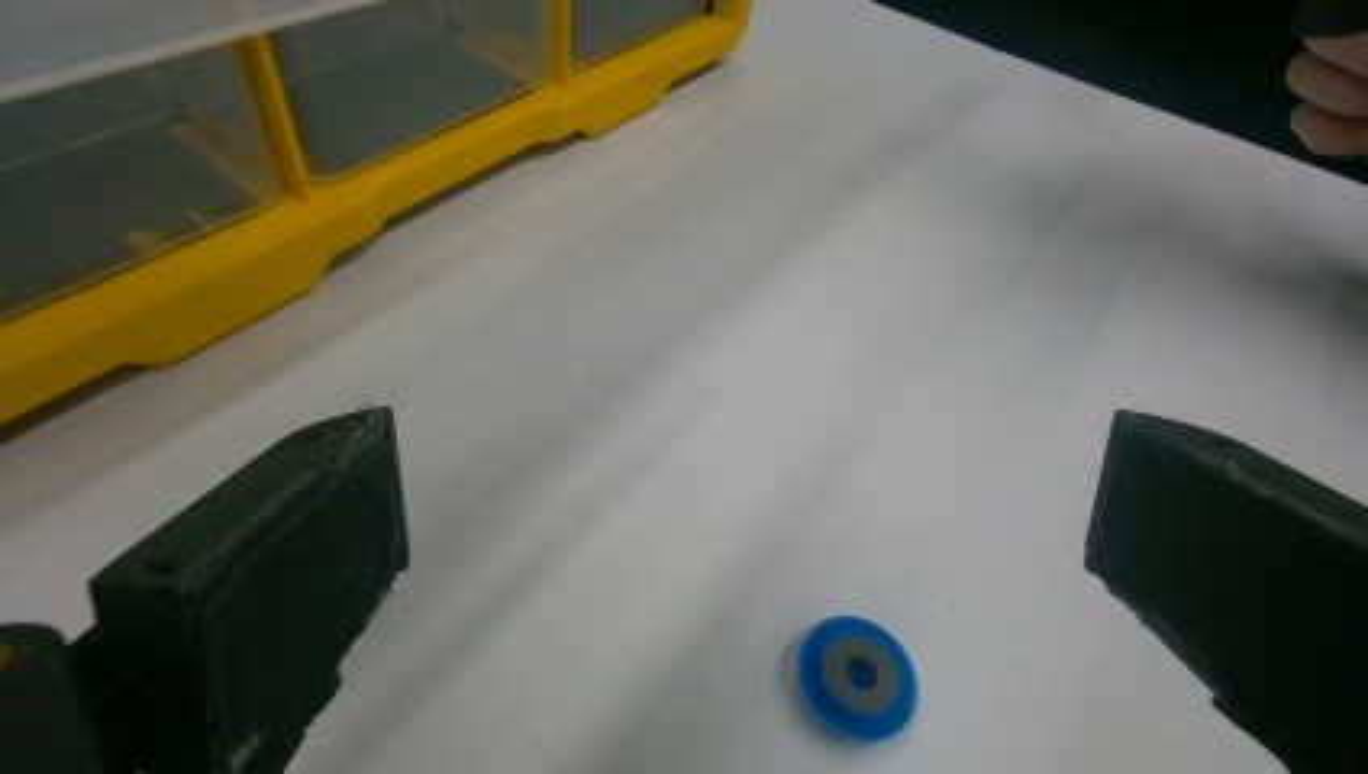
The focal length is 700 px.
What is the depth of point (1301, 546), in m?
0.07
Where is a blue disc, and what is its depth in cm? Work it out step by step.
Location: (856, 675)
Opposite edges: (798, 678), (914, 678)
Span in pixels = 914 - 798 = 116 px
Real span ≈ 2.9 cm
Depth = focal length × real span / span in pixels = 700 × 2.9 / 116 = 17.5 cm
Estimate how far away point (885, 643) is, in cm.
17.2
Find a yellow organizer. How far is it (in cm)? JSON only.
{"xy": [208, 169], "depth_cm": 19.8}
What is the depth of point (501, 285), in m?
0.25
